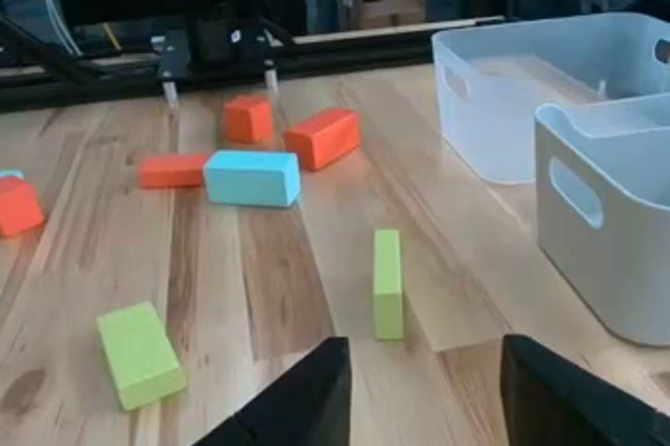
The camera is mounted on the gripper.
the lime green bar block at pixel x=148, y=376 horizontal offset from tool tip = Left: 12 centimeters.
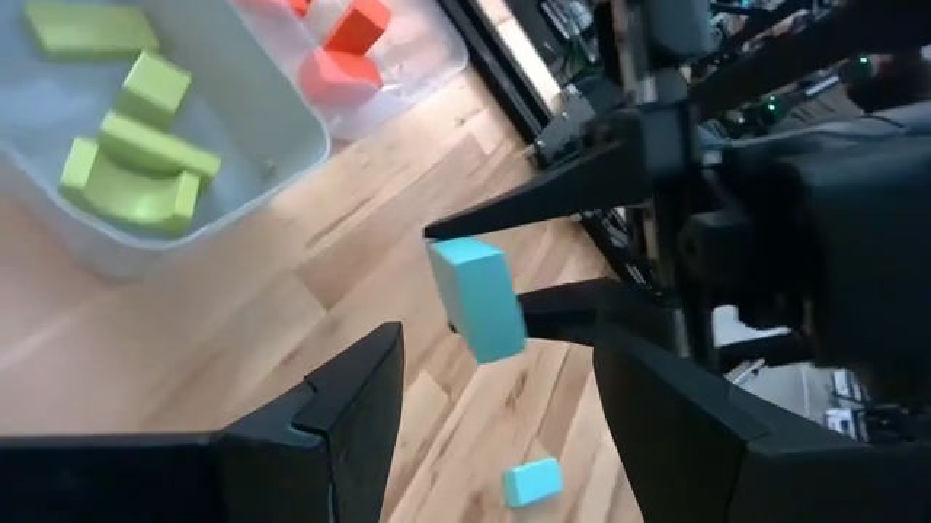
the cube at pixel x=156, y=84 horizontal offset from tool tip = Left: 20 centimeters.
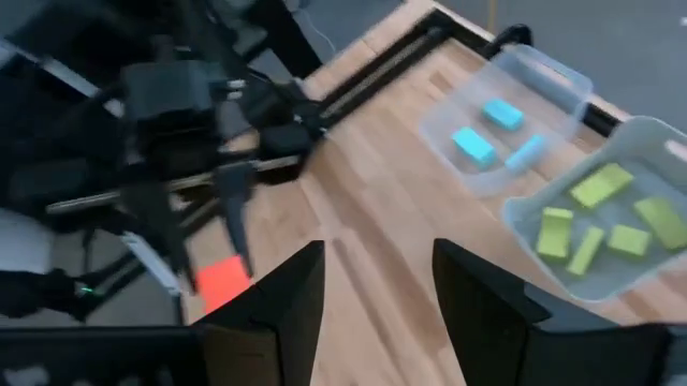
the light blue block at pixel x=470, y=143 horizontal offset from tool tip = Right: 17 centimeters.
